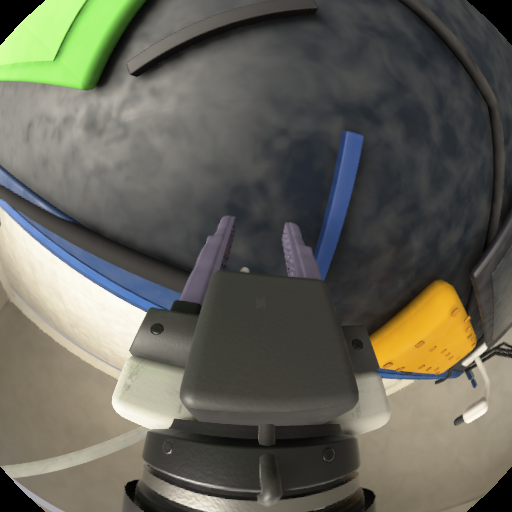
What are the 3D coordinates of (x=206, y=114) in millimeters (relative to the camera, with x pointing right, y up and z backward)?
(-44, 125, -142)

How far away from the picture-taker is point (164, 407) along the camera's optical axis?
1.40 inches

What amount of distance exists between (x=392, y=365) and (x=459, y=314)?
14.7 centimetres

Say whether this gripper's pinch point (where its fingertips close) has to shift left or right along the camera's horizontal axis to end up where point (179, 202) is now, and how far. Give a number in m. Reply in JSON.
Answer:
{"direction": "left", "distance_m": 0.082}

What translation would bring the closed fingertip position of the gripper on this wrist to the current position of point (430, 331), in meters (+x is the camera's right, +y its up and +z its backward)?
(0.262, -0.138, -0.039)

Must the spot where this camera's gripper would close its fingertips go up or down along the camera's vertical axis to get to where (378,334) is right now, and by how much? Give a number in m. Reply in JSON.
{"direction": "down", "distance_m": 0.156}

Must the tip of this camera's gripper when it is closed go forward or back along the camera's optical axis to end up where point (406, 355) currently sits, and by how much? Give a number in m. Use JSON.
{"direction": "forward", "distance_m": 0.071}

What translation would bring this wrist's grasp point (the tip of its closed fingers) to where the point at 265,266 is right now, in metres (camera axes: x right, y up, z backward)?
(0.008, -0.036, -0.065)

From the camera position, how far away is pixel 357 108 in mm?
131

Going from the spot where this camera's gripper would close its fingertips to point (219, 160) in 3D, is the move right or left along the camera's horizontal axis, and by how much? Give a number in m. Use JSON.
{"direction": "left", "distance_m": 0.036}

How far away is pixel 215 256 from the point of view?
4.32 inches

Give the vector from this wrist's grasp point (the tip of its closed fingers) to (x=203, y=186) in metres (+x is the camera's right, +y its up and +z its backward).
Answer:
(-0.054, 0.044, -0.014)

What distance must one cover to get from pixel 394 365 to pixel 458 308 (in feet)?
0.495

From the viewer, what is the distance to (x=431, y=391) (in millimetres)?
2003

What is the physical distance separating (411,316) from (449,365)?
1.518ft

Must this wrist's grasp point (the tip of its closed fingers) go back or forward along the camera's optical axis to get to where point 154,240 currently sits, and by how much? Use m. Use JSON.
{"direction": "forward", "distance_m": 0.049}

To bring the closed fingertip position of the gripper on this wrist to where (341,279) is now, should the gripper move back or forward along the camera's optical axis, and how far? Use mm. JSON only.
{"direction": "forward", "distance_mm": 74}

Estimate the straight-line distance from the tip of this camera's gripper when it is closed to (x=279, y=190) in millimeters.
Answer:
46

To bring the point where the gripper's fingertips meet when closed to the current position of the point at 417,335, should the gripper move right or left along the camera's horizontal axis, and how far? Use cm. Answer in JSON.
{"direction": "right", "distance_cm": 24.2}

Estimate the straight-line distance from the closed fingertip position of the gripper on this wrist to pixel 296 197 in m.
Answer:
0.052
